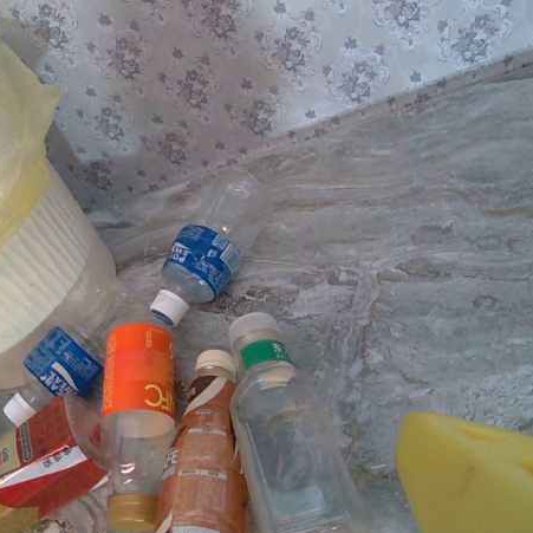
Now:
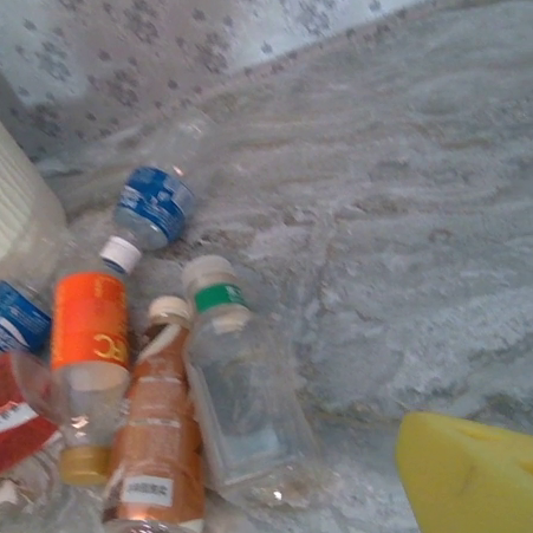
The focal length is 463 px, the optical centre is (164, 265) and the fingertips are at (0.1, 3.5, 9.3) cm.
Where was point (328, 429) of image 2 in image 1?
[374, 491]
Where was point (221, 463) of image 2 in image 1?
[267, 519]
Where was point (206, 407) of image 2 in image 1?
[252, 460]
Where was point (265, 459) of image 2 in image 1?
[310, 517]
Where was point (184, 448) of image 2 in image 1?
[231, 501]
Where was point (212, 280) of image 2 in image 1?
[258, 337]
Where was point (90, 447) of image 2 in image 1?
[137, 494]
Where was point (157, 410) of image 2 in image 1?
[205, 461]
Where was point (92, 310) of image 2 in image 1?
[143, 360]
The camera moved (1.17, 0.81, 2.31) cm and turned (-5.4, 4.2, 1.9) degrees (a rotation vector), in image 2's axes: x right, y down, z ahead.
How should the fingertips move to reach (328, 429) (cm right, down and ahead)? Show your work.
Same point in image 1: (374, 491)
Lens distortion: small
With the camera's turn undone = (374, 491) rotated by (5.4, -4.2, -1.9) degrees = (333, 428)
Shift in x = 333 - 328 = 5 px, too small to triangulate
Estimated depth ≈ 28.5 cm
Right of the camera = (x - centre x) × depth / focal length = (328 - 164) × 28.5 / 463 = 10.1 cm
Down from the camera = (y - centre y) × depth / focal length = (429 - 265) × 28.5 / 463 = 10.1 cm
Offset = (right, down, depth) - fingertips = (10.1, 10.1, 28.5) - (0.1, 3.5, 9.3) = (10.0, 6.6, 19.2) cm
Would the fingertips close on that exact spot? no
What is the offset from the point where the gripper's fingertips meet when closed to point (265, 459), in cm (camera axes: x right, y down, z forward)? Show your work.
Same point in image 1: (310, 517)
Lens distortion: small, but the shift is too small to rely on once the turn is undone
Estimated depth ≈ 26.3 cm
Right of the camera = (x - centre x) × depth / focal length = (265 - 164) × 26.3 / 463 = 5.7 cm
Down from the camera = (y - centre y) × depth / focal length = (459 - 265) × 26.3 / 463 = 11.0 cm
Offset = (right, down, depth) - fingertips = (5.7, 11.0, 26.3) - (0.1, 3.5, 9.3) = (5.6, 7.5, 17.0) cm
Would the fingertips close on that exact spot? no
